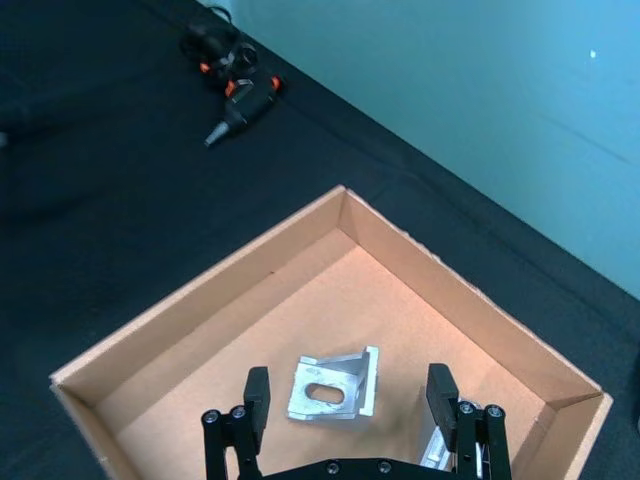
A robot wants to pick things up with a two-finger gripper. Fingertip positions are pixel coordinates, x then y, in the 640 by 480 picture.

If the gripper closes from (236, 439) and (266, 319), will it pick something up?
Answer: No

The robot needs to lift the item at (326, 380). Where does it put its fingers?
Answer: [[334, 456], [345, 340]]

